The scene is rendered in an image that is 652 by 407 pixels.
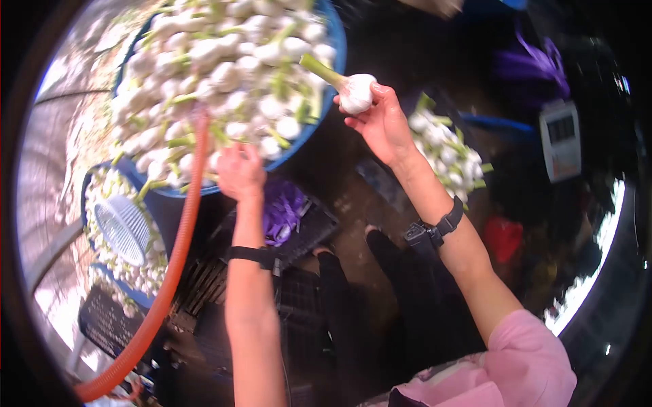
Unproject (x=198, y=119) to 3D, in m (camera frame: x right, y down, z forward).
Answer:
(-0.296, -0.192, 0.350)

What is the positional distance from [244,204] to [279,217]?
518mm

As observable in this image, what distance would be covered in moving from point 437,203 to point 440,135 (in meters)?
0.37

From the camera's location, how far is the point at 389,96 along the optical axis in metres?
0.24

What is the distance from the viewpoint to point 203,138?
14.26 inches

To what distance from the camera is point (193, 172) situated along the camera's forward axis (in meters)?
0.35

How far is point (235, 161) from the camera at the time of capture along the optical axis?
335mm

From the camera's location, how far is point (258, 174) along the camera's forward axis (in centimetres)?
35.3

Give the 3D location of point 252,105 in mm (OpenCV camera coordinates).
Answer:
(-173, -216, 375)

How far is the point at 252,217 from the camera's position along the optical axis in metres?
0.33

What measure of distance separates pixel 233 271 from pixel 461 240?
1.110 feet

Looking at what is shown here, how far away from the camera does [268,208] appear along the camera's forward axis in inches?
33.15

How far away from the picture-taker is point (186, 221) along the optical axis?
1.018 ft

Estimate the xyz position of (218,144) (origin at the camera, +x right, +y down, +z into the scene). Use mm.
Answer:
(-256, -141, 391)

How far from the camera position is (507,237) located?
38.59 inches
